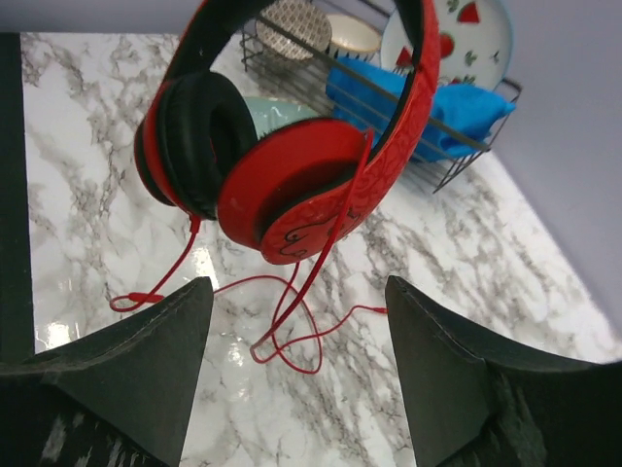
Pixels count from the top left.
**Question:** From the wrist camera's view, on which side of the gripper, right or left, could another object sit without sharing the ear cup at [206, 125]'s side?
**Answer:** right

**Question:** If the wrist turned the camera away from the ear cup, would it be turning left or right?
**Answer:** right

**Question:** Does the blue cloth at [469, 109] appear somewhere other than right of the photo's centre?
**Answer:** no

